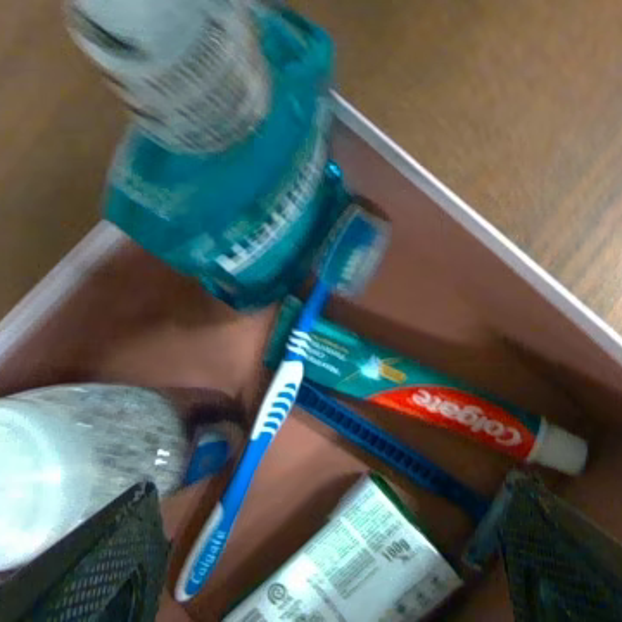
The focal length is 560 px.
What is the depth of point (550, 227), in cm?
26.7
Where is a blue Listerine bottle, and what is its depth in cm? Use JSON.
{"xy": [227, 190], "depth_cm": 14.0}
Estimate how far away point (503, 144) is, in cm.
27.4
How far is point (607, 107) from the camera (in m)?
0.27
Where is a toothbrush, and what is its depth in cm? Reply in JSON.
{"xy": [358, 239], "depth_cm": 22.1}
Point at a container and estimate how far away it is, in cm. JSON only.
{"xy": [116, 322], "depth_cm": 26.9}
